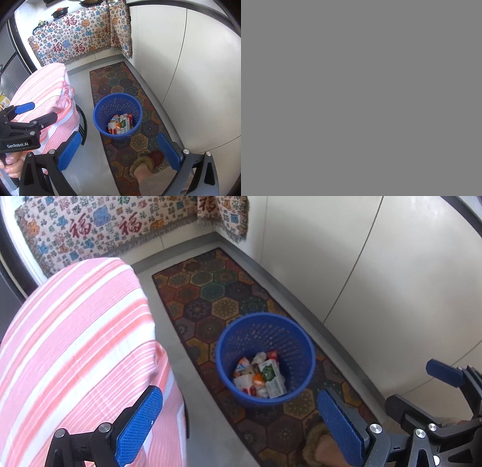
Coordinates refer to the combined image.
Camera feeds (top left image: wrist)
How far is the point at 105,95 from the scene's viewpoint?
863 millimetres

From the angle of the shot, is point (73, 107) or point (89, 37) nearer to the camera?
point (73, 107)

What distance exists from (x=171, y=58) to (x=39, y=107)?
628 mm

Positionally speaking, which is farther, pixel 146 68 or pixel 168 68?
pixel 146 68

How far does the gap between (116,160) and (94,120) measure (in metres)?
0.326

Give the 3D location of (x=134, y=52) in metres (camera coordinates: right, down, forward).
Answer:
(0.138, -0.472, 0.753)

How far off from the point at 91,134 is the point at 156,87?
596mm

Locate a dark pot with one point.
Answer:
(59, 12)

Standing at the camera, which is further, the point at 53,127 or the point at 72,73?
the point at 72,73

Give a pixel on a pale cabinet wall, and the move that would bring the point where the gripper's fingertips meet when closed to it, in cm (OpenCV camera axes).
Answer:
(188,67), offset (29.1, -19.0, 16.1)

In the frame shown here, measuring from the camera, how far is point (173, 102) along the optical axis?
0.476m

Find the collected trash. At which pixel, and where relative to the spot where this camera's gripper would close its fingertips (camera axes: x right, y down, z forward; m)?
(120,124), offset (0.009, 0.094, 0.466)

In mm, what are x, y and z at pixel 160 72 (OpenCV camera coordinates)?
(255, -197, 513)

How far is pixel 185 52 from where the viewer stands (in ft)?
0.865

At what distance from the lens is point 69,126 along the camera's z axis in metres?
0.425

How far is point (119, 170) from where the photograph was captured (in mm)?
500

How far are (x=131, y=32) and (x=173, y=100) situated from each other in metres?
0.638

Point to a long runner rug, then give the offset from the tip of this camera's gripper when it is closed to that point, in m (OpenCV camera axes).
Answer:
[120, 84], offset (0.014, -0.235, 0.791)

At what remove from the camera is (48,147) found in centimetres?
27.3

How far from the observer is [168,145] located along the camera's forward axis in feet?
0.250

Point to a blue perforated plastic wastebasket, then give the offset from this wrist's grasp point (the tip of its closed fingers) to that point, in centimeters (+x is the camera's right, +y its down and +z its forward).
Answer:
(117, 116), offset (-1.1, 5.0, 54.3)

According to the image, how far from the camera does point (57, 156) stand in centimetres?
5.8
